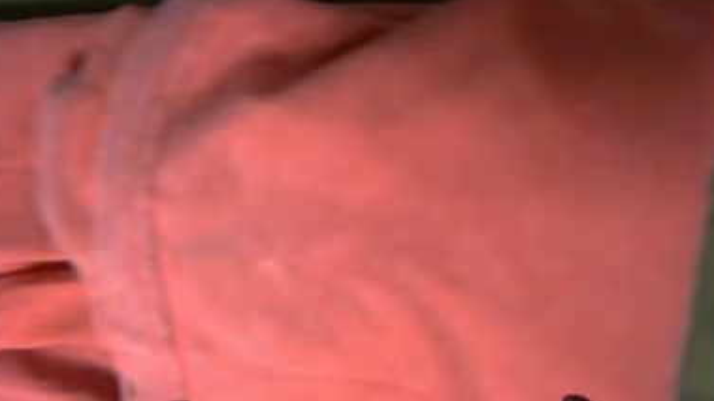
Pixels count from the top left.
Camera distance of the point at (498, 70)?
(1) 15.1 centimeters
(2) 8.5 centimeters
(1) 15.1 centimeters

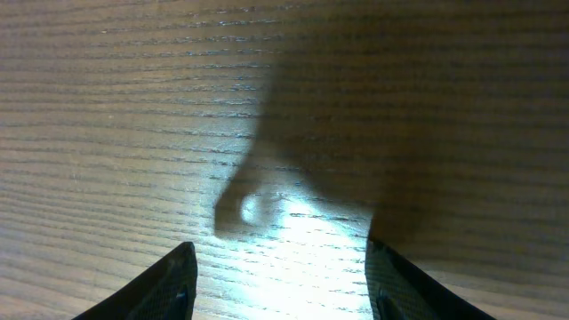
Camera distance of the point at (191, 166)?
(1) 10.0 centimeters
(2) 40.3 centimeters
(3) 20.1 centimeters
(1) 10.0 centimeters

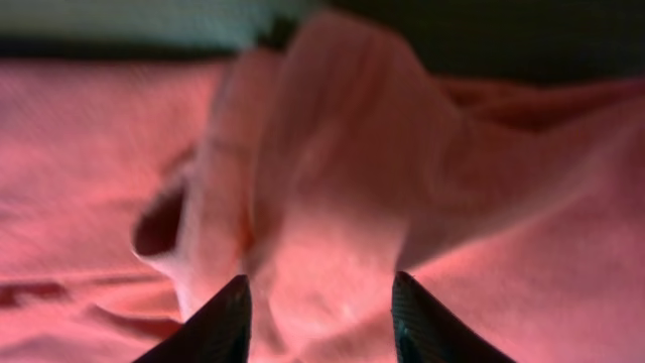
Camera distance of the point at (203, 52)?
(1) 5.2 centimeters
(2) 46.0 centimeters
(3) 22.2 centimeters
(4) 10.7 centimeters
(4) 10.7 centimeters

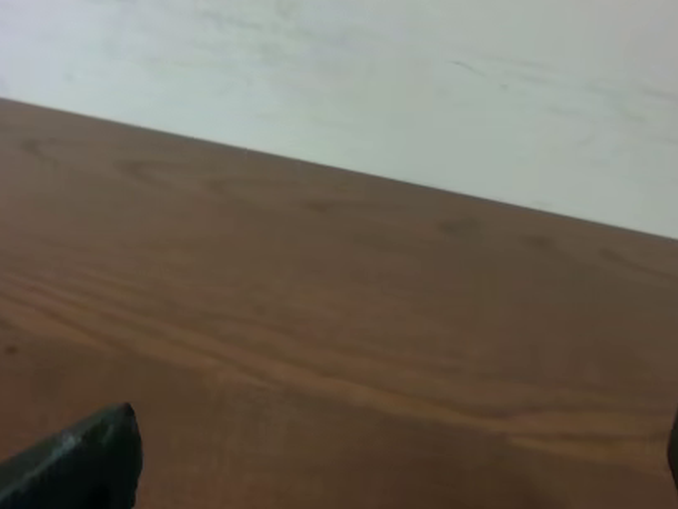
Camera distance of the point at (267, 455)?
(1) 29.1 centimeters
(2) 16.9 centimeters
(1) 29.1 centimeters

